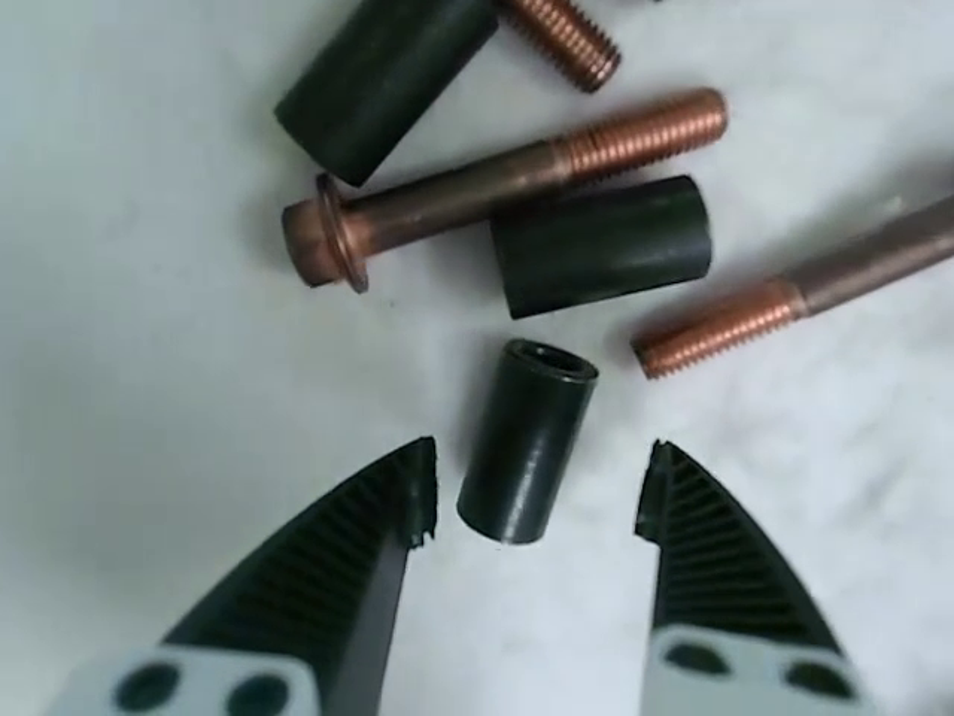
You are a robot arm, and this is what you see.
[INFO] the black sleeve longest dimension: 3.9 cm
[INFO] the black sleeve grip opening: 1.8 cm
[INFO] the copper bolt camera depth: 11.7 cm
